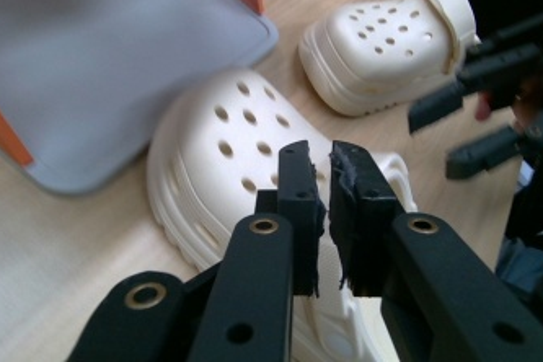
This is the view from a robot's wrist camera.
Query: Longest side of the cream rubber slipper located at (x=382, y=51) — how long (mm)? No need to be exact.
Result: The object referred to as the cream rubber slipper located at (x=382, y=51) is roughly 160 millimetres long.
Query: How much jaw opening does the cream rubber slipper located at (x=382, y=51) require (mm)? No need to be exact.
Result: Side to side, the width of the cream rubber slipper located at (x=382, y=51) is about 105 millimetres.
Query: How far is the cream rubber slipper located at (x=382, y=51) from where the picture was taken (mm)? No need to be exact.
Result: Seen from the camera, the cream rubber slipper located at (x=382, y=51) lies at a depth of 304 millimetres.
